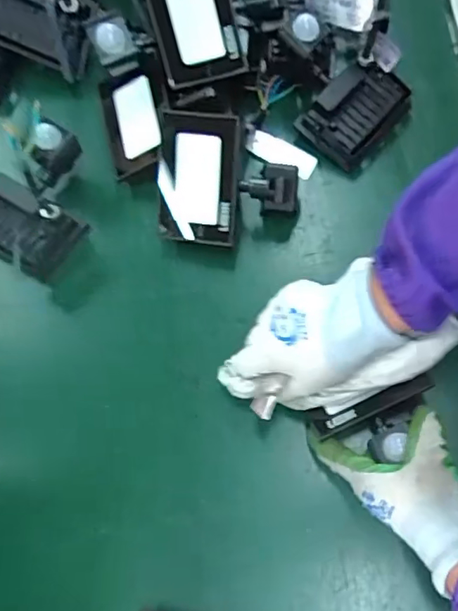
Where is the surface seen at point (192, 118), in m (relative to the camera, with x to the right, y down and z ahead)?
(-0.027, -0.159, 0.534)

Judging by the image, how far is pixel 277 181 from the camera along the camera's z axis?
0.52m

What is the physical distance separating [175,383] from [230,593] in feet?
0.64

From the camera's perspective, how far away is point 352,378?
0.43 meters

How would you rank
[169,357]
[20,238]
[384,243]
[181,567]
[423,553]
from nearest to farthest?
[423,553], [384,243], [181,567], [169,357], [20,238]

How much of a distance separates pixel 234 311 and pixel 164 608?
10.95 inches

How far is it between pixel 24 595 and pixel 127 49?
507 mm

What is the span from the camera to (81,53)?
65.6 centimetres

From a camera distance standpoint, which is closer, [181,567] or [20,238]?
[181,567]

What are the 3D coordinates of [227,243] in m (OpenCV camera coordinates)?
(0.002, -0.053, 0.535)

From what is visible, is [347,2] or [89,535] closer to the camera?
[89,535]

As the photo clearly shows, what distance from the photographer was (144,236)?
1.871 feet

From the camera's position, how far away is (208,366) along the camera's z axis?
0.51 meters

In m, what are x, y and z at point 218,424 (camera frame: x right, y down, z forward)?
(-0.009, 0.111, 0.481)

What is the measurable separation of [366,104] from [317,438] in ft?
1.15

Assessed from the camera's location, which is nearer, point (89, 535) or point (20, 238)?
point (89, 535)

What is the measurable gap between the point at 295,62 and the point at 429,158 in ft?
0.57

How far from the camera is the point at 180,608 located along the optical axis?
1.376ft

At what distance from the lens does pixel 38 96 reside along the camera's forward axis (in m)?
0.68

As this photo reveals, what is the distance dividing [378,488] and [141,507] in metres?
0.21

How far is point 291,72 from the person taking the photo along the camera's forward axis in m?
0.63

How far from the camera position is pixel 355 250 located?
0.54 m

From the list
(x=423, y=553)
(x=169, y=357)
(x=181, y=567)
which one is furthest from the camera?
(x=169, y=357)
